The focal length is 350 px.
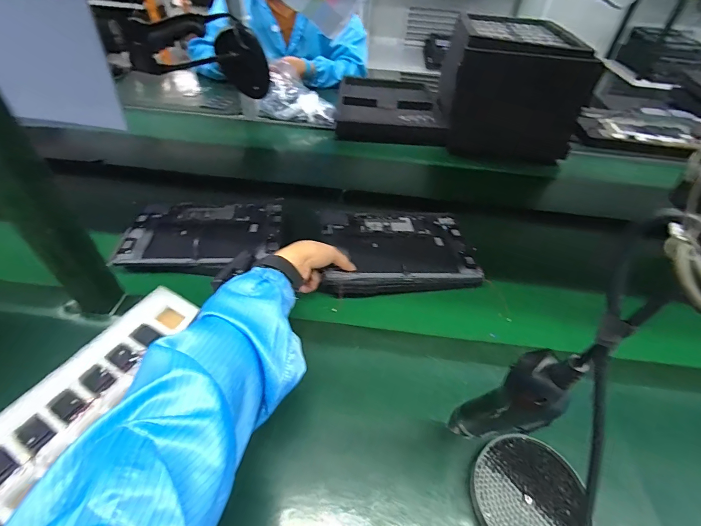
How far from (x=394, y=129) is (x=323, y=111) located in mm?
210

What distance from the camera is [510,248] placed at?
0.69 meters

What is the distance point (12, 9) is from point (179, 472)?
2.191ft

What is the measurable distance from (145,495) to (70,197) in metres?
0.38

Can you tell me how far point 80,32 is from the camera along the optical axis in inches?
23.32

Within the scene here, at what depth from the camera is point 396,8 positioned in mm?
2367

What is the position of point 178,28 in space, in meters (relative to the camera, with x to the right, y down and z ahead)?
(-0.357, -0.490, 0.739)

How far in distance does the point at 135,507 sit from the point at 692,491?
54.0 centimetres

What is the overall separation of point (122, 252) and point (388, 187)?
791mm

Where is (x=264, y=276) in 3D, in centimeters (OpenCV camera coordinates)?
(-9.4, 1.5, 38.5)

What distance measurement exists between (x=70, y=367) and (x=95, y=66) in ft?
1.75

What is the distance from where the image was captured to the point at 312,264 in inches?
18.43

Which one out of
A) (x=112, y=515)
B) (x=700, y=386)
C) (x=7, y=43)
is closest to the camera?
(x=112, y=515)

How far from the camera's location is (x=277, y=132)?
1029 mm

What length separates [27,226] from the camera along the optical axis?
0.39m

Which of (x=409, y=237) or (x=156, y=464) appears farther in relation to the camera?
(x=409, y=237)

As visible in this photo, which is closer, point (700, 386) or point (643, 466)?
point (643, 466)

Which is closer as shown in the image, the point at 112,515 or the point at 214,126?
the point at 112,515

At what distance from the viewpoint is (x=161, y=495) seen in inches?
7.55

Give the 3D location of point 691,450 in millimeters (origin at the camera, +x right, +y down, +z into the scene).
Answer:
(400, 219, 406)

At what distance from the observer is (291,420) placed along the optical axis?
16.09 inches

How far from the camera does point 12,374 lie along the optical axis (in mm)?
473

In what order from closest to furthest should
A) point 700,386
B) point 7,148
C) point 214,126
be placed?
point 7,148 → point 700,386 → point 214,126
